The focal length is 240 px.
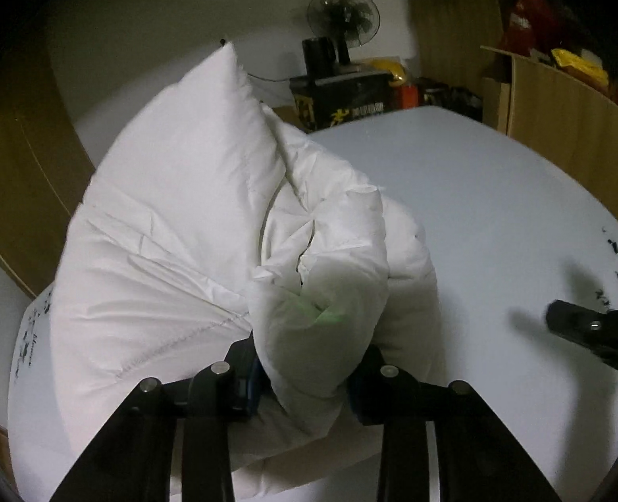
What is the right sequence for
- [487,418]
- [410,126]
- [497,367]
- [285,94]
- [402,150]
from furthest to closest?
[285,94]
[410,126]
[402,150]
[497,367]
[487,418]

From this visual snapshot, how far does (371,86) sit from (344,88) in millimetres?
177

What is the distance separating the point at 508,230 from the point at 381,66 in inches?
60.78

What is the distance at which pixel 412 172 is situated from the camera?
0.296m

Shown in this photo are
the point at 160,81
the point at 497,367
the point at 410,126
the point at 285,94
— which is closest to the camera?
the point at 497,367

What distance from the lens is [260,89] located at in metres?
1.329

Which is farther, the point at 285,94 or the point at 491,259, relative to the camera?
the point at 285,94

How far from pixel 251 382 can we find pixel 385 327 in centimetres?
6.6

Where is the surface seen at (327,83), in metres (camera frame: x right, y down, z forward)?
(0.099, -0.898, 1.080)

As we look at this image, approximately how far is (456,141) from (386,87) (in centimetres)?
114.6

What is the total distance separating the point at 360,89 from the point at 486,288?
1375mm

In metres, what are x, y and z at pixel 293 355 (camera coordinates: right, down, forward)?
(-0.005, 0.036, 0.079)

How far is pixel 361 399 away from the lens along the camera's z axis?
0.069m

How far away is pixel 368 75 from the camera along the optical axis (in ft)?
3.581

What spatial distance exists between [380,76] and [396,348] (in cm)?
151.0

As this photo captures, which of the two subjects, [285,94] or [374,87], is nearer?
[374,87]

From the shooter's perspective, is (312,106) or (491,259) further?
(312,106)

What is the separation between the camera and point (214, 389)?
64 mm

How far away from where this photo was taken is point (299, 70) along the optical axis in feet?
4.363

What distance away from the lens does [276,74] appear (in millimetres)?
1298

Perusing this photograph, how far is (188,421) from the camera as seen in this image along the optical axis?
4.9 cm

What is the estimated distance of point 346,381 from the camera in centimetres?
8.3

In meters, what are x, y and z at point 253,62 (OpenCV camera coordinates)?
(-0.350, -1.218, 1.189)
